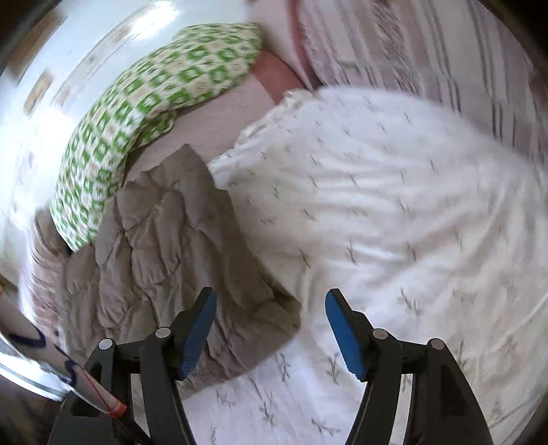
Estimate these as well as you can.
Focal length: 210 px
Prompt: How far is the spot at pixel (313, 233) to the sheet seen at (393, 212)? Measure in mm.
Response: 87mm

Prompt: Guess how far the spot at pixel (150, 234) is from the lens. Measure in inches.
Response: 8.1in

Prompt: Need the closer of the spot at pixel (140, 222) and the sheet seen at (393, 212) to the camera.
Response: The sheet seen at (393, 212)

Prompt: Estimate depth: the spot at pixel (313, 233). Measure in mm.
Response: 216mm

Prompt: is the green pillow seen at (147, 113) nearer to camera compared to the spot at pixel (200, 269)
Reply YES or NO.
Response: NO

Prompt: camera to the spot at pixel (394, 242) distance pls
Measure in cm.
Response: 17.0cm

